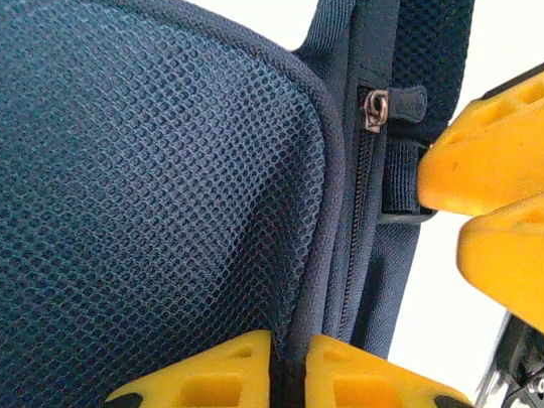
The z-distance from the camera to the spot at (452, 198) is 12.0cm.
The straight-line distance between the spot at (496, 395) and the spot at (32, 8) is 31.9cm.
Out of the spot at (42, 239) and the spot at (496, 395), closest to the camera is the spot at (42, 239).
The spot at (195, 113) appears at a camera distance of 9.2cm.
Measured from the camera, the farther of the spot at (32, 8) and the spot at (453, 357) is the spot at (453, 357).
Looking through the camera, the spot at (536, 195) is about 8.1cm away.
